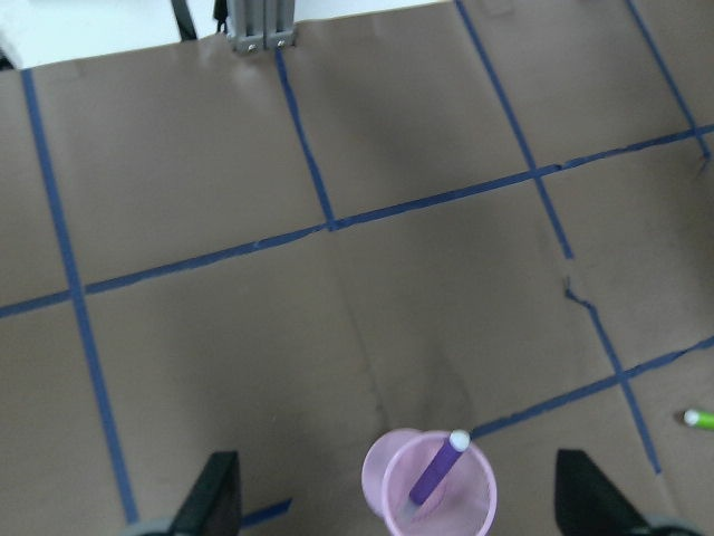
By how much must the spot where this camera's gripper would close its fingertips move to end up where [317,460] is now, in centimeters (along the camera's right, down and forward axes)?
(-5.2, 11.7, 30.9)

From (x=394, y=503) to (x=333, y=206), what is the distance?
28.5 centimetres

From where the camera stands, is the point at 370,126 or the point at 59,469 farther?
the point at 370,126

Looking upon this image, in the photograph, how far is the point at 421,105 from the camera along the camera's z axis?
1.906 feet

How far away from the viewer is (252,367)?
48.0cm

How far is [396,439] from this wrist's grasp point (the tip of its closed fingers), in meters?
0.314

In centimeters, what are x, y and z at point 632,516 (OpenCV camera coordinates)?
(5.9, 5.4, 11.2)

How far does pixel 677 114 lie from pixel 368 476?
0.572 meters

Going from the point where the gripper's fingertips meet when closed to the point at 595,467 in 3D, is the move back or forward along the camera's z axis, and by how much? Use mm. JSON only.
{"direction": "back", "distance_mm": 28}

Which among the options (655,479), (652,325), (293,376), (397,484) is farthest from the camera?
(652,325)

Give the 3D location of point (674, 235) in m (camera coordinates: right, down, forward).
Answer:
(0.363, -0.038, 0.597)

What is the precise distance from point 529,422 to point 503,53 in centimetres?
42.5

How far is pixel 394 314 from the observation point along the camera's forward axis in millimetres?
516

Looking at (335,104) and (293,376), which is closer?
(293,376)

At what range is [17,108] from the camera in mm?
501

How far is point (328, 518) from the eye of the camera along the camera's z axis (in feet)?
1.508

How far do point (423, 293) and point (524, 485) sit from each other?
0.209 m

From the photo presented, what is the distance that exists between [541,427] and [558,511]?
40.1 cm

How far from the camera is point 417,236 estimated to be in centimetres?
54.1

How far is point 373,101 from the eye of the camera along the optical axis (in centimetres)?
57.1

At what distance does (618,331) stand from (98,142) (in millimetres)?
570

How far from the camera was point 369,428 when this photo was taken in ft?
1.590

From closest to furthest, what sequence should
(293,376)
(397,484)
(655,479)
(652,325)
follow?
(397,484)
(293,376)
(655,479)
(652,325)

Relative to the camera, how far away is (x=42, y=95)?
50.9cm

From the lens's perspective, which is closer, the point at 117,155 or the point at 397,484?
the point at 397,484

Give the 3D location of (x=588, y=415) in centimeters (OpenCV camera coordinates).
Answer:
(23.1, 15.1, 52.5)

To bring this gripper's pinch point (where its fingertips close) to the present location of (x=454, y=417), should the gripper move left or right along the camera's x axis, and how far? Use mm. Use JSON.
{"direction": "right", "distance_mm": 78}
